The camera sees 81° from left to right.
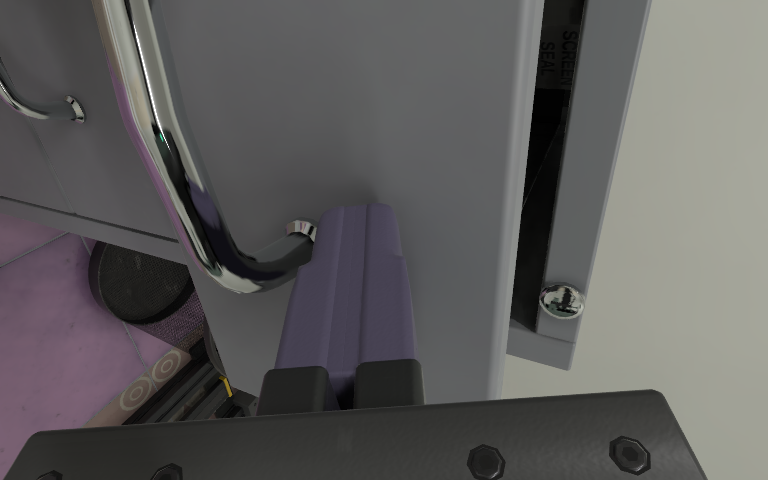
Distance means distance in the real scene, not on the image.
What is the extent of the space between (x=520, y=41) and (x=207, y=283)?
0.15 m

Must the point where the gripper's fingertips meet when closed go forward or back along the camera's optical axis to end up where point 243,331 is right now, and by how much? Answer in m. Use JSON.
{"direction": "forward", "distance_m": 0.064}

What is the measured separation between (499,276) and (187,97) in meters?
0.11

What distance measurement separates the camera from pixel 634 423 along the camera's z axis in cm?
5.9

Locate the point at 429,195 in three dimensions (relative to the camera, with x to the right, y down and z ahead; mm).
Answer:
(12, -12, 119)

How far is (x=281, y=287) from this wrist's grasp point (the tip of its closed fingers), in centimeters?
5.1

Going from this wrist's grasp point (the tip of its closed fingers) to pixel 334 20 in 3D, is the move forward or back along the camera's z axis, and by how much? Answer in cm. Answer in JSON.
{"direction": "back", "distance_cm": 2.5}

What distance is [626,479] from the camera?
0.178 feet

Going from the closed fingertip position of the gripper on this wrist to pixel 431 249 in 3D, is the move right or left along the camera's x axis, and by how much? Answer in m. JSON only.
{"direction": "right", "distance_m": 0.018}

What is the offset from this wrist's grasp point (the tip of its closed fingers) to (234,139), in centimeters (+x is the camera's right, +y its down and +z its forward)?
(-4.1, -3.6, 0.9)

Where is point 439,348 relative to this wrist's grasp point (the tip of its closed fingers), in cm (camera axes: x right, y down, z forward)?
(2.3, 3.0, 1.6)

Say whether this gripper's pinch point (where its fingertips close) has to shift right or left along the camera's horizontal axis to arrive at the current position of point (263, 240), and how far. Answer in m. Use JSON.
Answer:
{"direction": "left", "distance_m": 0.037}

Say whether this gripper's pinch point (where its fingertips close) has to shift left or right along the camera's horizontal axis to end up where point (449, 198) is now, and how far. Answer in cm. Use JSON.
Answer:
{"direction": "right", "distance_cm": 2.2}

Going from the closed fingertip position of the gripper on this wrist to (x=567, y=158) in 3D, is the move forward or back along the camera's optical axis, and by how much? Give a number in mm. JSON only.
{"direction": "forward", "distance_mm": 63}

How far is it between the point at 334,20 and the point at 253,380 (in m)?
0.17

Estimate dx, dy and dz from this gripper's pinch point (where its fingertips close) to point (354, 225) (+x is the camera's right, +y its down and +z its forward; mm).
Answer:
(-2, -8, -19)

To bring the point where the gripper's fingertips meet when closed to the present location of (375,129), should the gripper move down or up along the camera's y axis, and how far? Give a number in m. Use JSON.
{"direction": "up", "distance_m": 0.033}

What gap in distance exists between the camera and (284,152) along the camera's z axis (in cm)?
13.4

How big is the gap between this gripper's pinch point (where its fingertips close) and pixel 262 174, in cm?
4.3

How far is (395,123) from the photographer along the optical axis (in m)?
0.11
